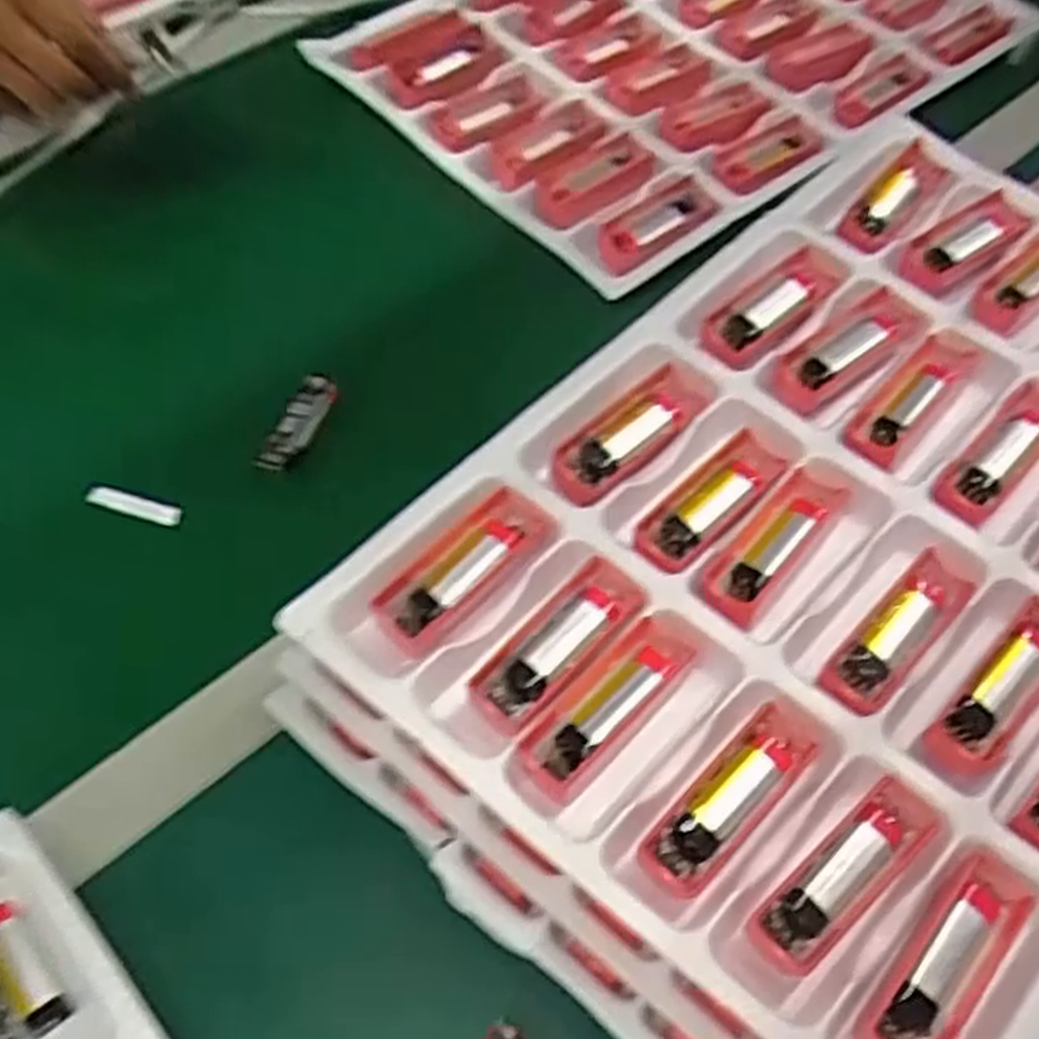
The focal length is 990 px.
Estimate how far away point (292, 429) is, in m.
0.52
